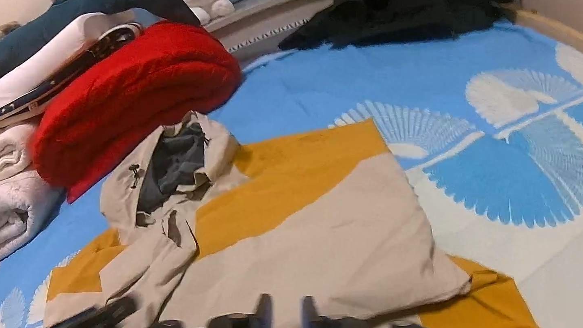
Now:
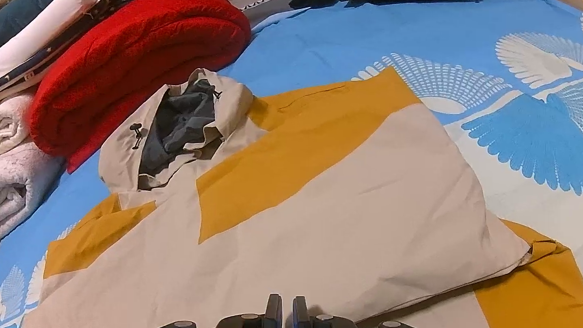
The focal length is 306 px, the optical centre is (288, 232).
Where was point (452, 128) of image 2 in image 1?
[414, 171]
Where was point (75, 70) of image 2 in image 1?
[77, 106]
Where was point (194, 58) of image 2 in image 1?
[188, 100]
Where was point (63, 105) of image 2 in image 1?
[65, 138]
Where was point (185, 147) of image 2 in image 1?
[178, 188]
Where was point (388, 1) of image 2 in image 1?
[370, 43]
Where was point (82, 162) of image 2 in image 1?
[81, 193]
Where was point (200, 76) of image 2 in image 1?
[192, 118]
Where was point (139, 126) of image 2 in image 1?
[137, 166]
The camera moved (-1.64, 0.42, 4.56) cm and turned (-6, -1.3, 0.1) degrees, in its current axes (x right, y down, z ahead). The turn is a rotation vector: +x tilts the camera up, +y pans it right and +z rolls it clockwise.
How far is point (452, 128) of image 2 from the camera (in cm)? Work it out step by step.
Match in image 1: (414, 171)
Lens distortion: too large to triangulate
Depth by eye ≈ 25.8 cm
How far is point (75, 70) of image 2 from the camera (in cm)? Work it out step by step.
Match in image 1: (77, 106)
Lens distortion: too large to triangulate
Depth by eye ≈ 45.9 cm
